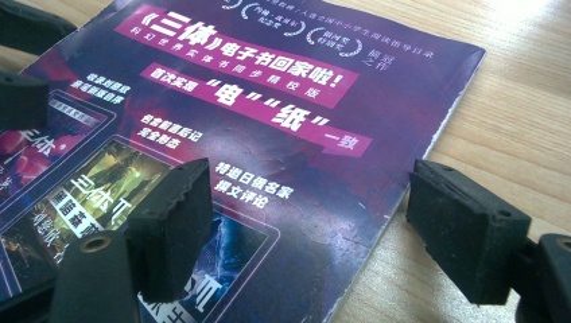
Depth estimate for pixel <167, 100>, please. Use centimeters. Close to 13.2 cm.
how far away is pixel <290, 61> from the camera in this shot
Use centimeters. 13.6 cm, roughly.
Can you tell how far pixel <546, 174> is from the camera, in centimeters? Somewhere near 10.5 cm.
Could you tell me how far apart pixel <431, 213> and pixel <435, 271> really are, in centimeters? About 2.7 cm, straight-line.
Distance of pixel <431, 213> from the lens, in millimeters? Depth: 78 mm.
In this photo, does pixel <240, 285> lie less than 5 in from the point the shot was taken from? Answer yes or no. yes
